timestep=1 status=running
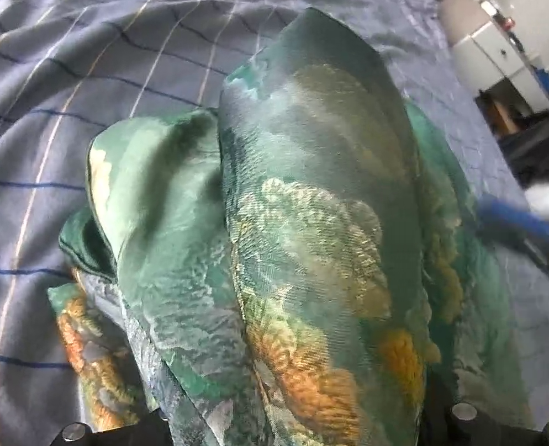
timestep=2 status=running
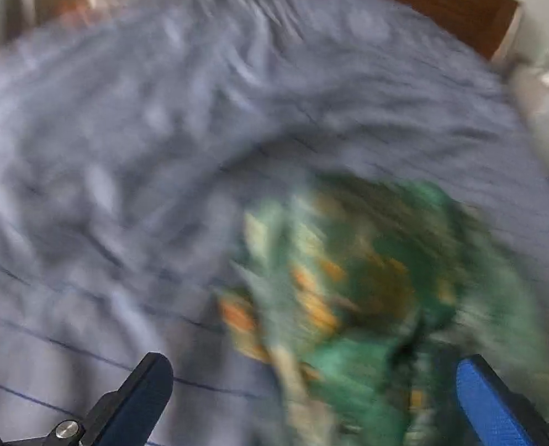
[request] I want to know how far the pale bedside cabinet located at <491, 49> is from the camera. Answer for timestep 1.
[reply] 130.3 centimeters
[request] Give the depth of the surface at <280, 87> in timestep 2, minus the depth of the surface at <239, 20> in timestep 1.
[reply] 28.3 centimeters
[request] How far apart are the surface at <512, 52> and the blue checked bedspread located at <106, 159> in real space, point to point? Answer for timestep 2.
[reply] 216.1 centimeters
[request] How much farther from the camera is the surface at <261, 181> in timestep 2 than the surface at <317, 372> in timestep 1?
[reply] 32.2 centimeters
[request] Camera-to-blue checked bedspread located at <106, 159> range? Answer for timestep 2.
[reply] 33.0 centimeters
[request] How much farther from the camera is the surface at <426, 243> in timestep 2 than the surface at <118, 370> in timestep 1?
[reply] 8.9 centimeters
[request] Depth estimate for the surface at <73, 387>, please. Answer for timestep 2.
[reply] 18.8 centimeters
